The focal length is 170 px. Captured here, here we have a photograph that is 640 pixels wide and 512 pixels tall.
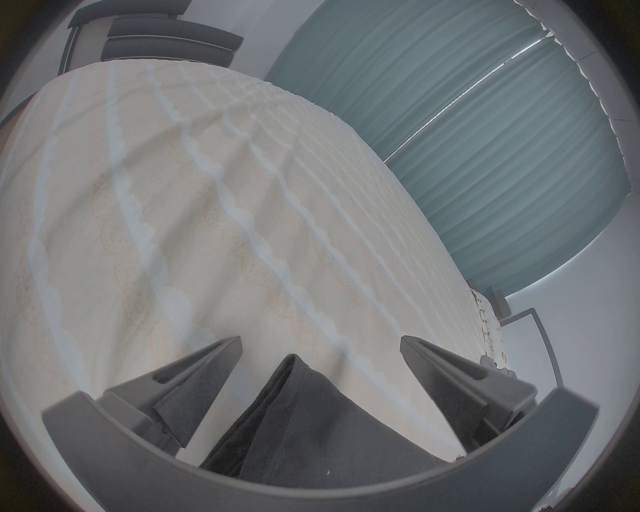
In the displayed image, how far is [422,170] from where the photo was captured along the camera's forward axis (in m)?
1.16

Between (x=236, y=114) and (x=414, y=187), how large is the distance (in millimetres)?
1428

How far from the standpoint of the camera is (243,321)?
0.10 metres

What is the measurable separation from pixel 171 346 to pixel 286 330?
73mm

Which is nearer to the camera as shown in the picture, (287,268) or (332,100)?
(287,268)

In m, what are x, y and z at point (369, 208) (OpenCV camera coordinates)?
(0.104, -0.097, 0.336)

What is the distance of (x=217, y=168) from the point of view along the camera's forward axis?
5.49 inches

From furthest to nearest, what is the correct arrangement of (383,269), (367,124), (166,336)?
(367,124)
(383,269)
(166,336)

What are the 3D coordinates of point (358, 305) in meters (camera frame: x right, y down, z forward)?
(0.042, 0.052, 0.176)

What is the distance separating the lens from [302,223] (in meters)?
0.18

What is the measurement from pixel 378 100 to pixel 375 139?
0.33m

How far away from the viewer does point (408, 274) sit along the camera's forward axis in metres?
0.31

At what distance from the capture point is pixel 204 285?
0.310ft

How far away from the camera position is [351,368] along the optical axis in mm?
133

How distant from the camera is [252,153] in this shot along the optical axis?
181 millimetres

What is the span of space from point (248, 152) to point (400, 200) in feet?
2.07

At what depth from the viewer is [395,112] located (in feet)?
3.44

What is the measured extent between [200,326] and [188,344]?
0.01 metres

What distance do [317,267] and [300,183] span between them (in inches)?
4.65

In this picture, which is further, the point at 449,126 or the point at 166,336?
the point at 449,126

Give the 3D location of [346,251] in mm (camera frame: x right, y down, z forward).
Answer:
(34, -5, 208)

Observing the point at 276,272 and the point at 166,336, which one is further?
the point at 276,272

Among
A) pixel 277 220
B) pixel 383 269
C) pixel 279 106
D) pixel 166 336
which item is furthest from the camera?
pixel 279 106
